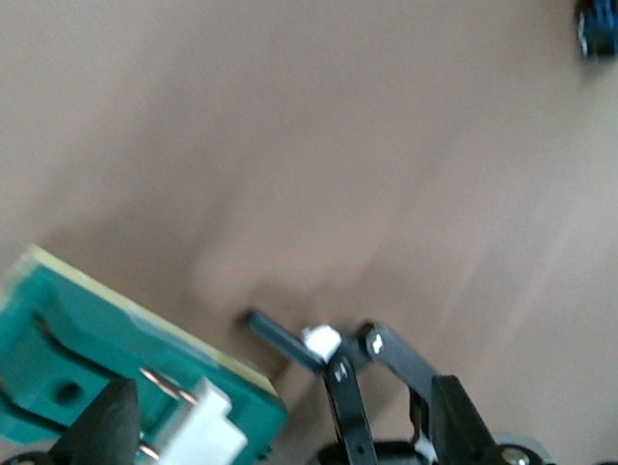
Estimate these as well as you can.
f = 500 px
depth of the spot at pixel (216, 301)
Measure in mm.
~221 millimetres.
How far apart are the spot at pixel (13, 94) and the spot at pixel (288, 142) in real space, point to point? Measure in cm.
~10.4 centimetres.
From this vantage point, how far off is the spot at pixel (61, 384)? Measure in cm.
~15.6 centimetres.
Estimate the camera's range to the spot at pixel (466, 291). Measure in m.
~0.280 metres.
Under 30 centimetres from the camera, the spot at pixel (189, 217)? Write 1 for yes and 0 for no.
1
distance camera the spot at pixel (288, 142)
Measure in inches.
~8.5 inches.
